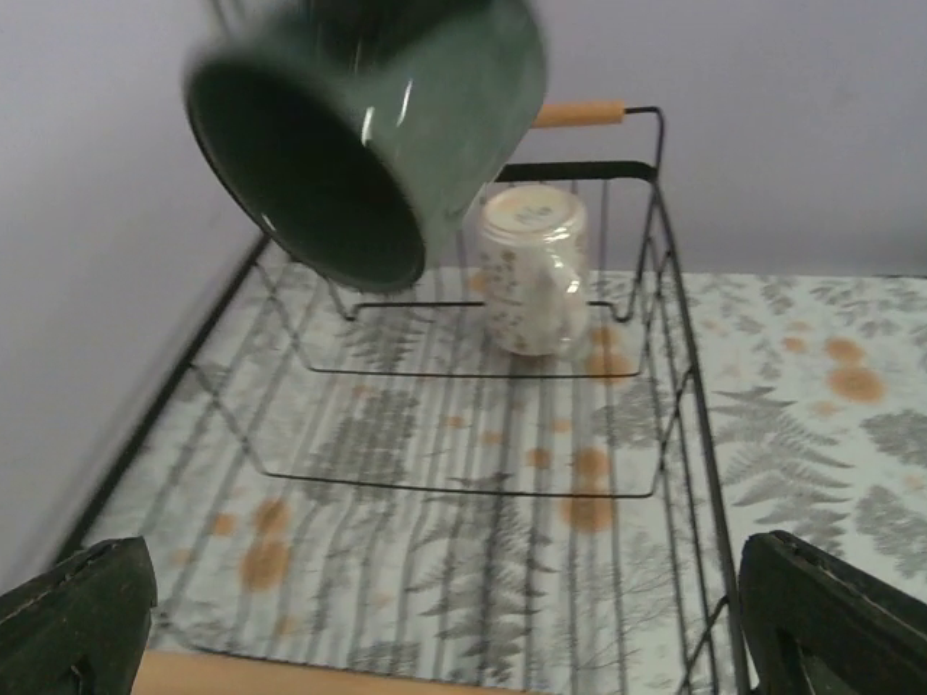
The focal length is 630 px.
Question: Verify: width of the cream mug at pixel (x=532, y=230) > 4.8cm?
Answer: yep

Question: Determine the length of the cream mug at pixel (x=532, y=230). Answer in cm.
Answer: 14.0

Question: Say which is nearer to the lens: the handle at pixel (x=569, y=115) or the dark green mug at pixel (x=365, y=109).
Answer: dark green mug

